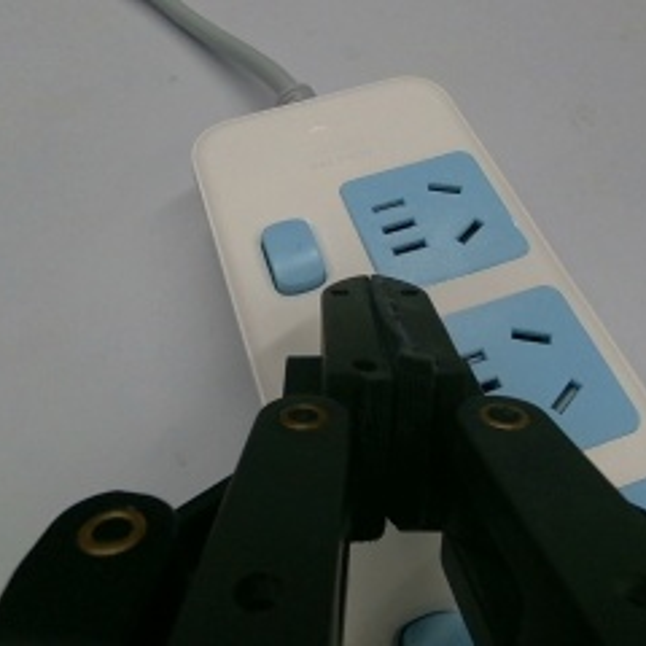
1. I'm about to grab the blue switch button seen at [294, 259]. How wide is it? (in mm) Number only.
11
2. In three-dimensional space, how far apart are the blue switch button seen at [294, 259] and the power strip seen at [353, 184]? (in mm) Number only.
27
